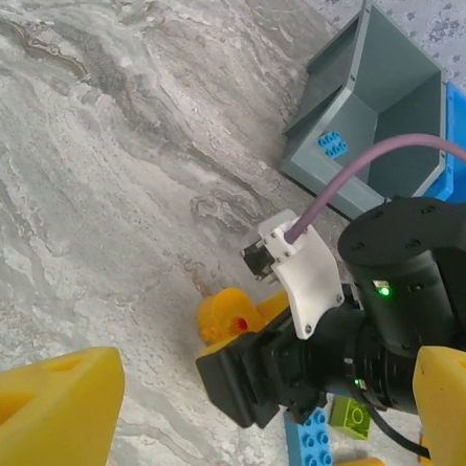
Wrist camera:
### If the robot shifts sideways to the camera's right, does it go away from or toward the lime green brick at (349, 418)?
Toward

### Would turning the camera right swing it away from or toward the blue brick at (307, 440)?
Toward

